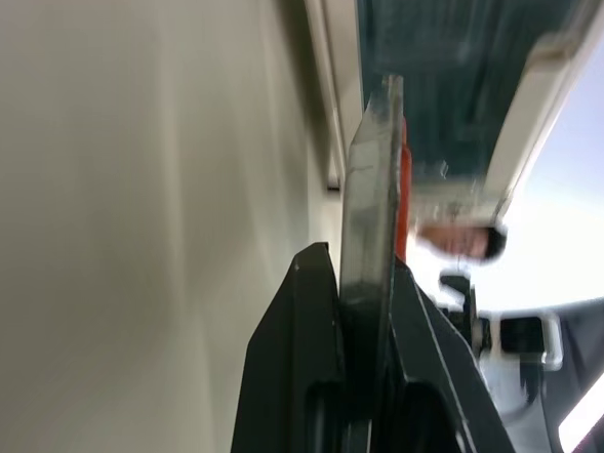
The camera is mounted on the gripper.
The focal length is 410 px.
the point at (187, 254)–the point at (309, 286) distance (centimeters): 8.0
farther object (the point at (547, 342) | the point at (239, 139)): point at (547, 342)
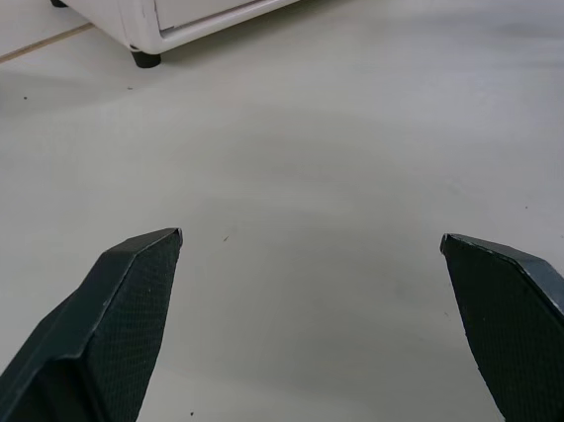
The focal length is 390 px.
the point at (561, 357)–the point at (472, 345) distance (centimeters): 2.7
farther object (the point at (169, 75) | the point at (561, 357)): point at (169, 75)
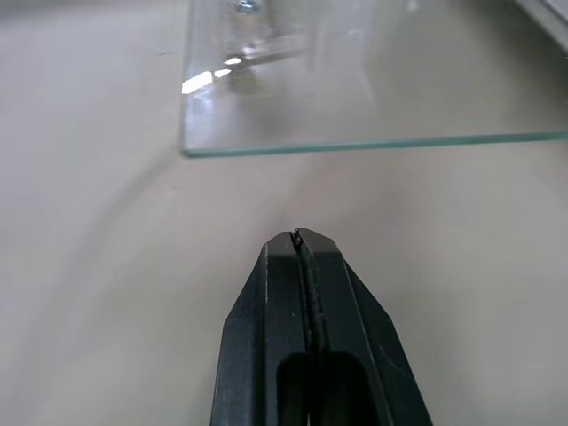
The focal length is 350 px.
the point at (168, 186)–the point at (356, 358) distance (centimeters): 9.5
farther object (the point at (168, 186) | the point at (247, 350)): point at (168, 186)
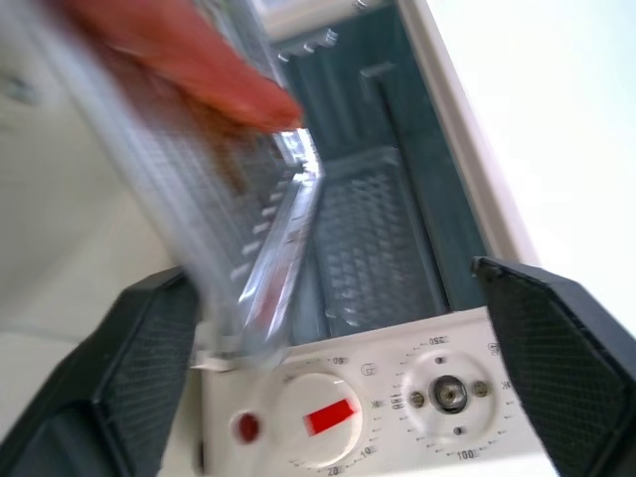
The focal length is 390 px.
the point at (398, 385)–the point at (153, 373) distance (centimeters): 14.2
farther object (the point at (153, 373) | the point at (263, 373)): point at (263, 373)
